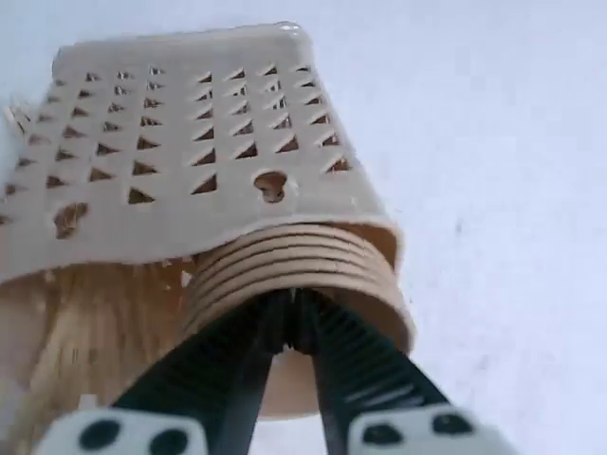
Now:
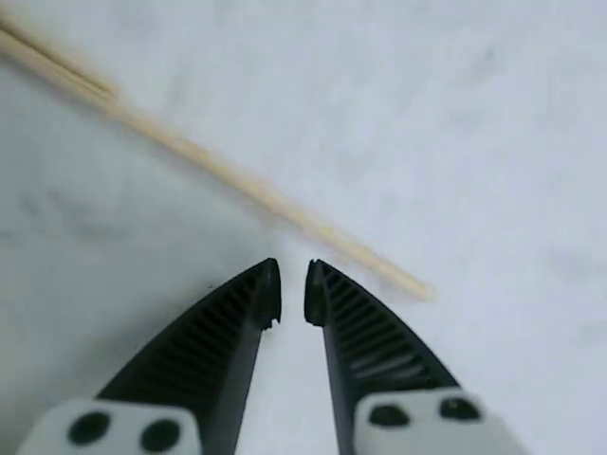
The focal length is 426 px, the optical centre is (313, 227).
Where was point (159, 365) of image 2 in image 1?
on the gripper
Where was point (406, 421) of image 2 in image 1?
on the gripper
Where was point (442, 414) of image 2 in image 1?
on the gripper
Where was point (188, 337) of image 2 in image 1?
on the gripper
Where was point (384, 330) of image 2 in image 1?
on the gripper
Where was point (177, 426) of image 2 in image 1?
on the gripper
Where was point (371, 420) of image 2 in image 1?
on the gripper
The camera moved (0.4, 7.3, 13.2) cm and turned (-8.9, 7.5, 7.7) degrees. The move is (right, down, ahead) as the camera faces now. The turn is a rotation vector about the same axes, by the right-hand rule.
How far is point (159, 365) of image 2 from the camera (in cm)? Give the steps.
Same point in image 1: it moves with the camera, so can't triangulate
Depth by eye ~ 9.1 cm
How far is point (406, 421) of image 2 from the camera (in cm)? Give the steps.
Same point in image 1: it moves with the camera, so can't triangulate
Depth by eye ~ 7.8 cm
